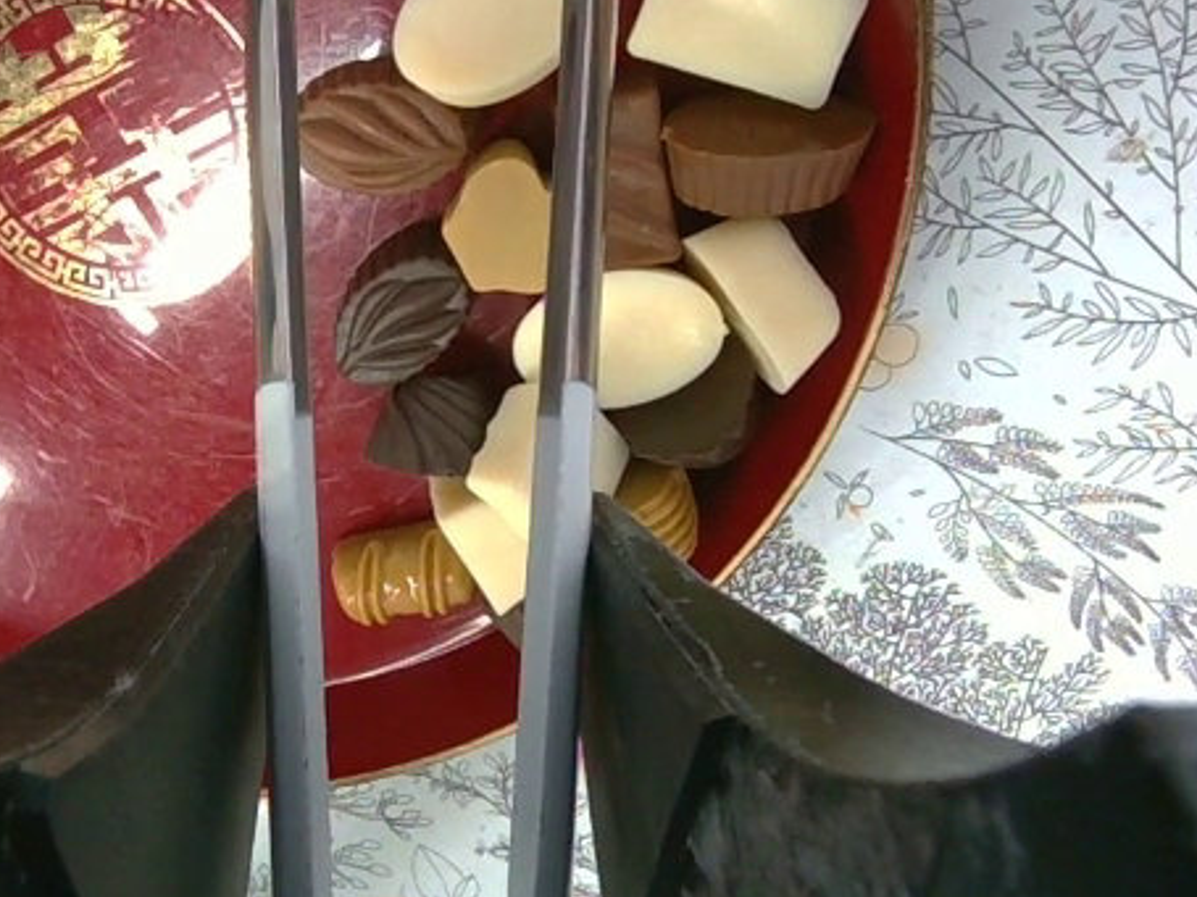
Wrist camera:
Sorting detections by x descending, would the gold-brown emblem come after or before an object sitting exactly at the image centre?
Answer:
after
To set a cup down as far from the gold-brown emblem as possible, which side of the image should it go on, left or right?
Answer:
right
